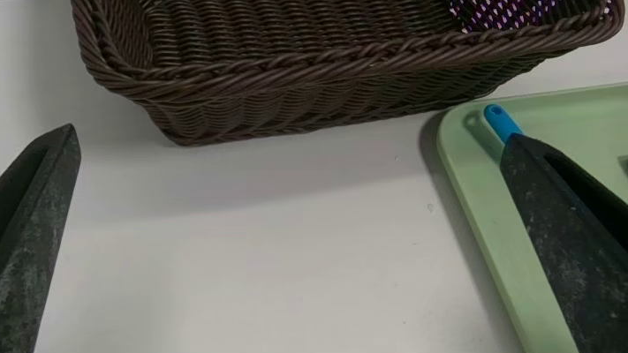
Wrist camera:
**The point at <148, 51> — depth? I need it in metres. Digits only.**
0.383

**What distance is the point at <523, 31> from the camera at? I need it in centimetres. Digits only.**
30.9

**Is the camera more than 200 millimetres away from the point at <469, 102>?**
Yes.

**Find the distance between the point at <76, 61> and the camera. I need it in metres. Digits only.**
0.393

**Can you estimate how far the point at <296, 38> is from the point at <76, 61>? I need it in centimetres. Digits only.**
16.0

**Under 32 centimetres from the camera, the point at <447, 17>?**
No.

